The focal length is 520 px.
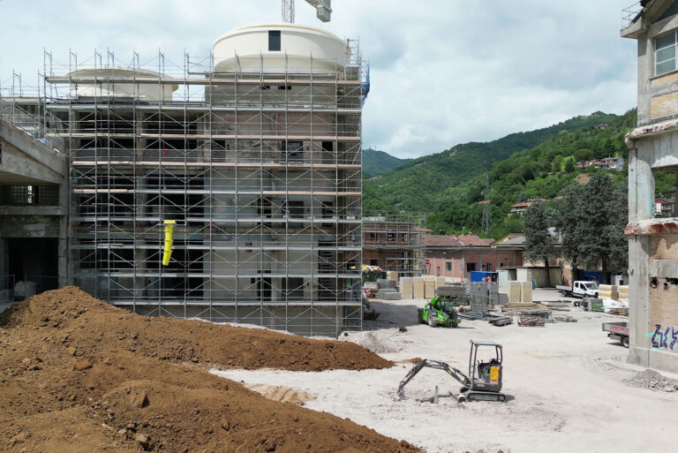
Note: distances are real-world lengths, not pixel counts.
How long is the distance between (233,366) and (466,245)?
1735 inches

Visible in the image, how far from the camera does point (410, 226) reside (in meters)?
52.1

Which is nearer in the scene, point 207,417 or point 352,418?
point 207,417

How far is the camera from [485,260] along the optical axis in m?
58.9

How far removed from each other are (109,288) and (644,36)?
88.7ft

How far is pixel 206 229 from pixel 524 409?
18.2 m

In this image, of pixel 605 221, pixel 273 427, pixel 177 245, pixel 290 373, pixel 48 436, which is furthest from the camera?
pixel 605 221

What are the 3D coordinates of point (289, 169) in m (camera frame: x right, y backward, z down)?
(-2.66, -27.61, -3.06)

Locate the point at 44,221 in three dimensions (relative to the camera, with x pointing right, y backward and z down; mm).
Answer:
(-15549, -27344, -280)

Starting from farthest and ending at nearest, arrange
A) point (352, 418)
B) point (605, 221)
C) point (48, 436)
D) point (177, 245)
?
point (605, 221), point (177, 245), point (352, 418), point (48, 436)

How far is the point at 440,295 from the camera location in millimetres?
32156

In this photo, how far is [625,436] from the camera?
1301 centimetres

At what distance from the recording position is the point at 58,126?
28.6 metres

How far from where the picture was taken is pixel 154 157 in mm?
27625

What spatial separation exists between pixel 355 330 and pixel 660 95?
681 inches

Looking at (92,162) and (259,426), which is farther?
(92,162)

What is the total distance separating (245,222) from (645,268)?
1836cm

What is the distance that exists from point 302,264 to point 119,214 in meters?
10.2

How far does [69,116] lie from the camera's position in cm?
2730

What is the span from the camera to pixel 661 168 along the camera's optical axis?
20156 millimetres

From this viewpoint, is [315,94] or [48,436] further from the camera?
[315,94]

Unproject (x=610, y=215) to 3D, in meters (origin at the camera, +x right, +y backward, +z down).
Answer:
(24.12, -46.00, -0.94)

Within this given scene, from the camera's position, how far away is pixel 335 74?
2800 cm
